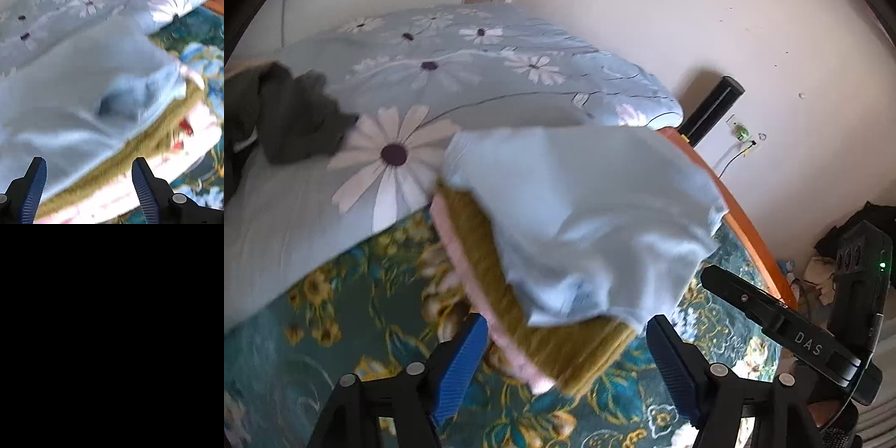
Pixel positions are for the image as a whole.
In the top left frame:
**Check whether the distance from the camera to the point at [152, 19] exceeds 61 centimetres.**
no

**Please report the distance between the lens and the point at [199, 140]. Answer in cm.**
22.5

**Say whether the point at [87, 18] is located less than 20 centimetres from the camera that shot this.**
no

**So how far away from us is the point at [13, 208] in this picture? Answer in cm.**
6.6

